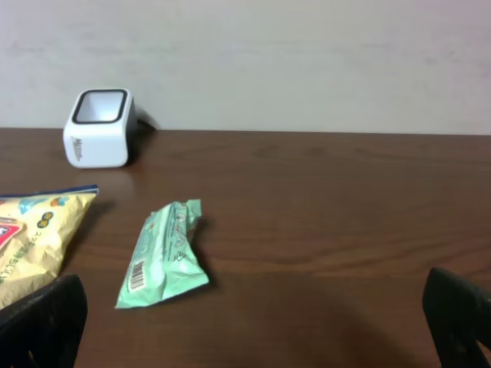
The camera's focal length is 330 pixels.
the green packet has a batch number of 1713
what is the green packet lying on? on the brown wooden surface
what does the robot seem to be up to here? probably picking up small packets
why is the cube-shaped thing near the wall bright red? it's not red, the cube-shaped thing is white with a dark-edged top.
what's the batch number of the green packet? the green packet's batch number is 1713.
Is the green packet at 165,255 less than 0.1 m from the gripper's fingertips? no
